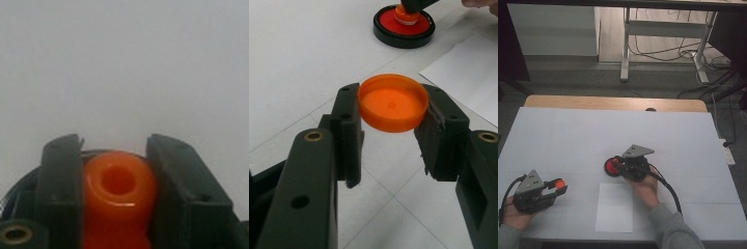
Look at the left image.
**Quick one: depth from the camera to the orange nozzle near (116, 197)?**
Close to 9.1 cm.

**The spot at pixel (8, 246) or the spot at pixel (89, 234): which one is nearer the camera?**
Closer: the spot at pixel (8, 246)

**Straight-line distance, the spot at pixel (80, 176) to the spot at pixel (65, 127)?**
The distance is about 8.2 cm.

